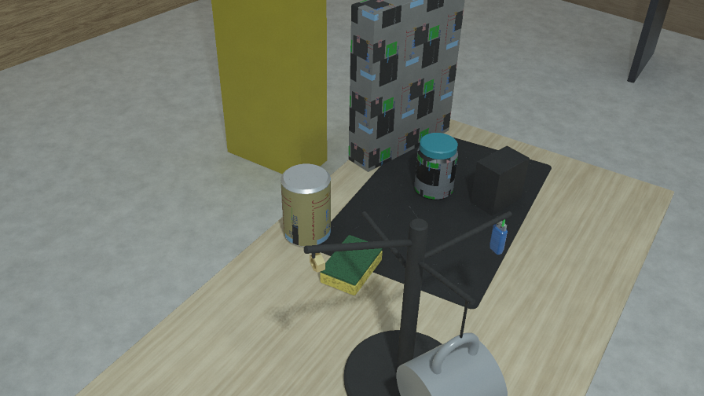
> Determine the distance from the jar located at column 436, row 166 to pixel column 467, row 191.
around 10.2 cm
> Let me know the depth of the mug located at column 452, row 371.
around 71.3 cm
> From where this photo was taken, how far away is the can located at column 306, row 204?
around 100.1 cm
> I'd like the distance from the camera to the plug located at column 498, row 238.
around 79.8 cm
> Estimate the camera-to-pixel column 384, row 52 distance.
around 109.6 cm
